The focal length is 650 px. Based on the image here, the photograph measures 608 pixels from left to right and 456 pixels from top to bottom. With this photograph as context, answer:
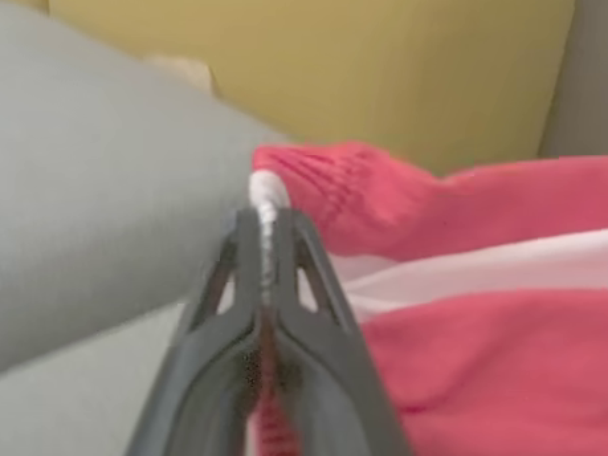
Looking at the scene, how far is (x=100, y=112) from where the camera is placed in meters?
0.768

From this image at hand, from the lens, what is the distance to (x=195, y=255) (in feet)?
2.092

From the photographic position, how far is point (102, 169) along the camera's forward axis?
64.7 centimetres

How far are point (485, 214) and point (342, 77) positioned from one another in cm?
66.1

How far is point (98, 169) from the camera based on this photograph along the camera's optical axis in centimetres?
64.6

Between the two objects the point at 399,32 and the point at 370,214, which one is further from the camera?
the point at 399,32

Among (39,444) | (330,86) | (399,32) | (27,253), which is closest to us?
(39,444)

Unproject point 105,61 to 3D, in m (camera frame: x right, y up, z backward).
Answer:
(-0.312, 0.262, -0.986)

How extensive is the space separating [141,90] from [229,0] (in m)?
0.183

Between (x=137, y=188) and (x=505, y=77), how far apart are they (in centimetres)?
45.3

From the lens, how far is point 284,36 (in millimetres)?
831

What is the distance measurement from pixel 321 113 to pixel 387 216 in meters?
0.704

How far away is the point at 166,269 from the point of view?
0.618 m

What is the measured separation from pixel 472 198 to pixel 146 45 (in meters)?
1.089

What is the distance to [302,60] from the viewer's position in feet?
2.668

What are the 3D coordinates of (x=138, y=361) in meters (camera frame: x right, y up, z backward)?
(-0.100, -0.080, -0.393)

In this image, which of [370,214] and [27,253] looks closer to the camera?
[370,214]

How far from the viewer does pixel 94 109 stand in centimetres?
77.5

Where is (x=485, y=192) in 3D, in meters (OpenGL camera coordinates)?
(0.037, 0.007, -0.134)

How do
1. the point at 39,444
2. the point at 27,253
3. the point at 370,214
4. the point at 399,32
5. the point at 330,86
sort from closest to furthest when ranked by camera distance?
the point at 370,214 < the point at 39,444 < the point at 27,253 < the point at 399,32 < the point at 330,86

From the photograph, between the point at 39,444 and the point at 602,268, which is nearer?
the point at 602,268

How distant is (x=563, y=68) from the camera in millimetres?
890

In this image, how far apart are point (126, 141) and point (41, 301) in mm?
224
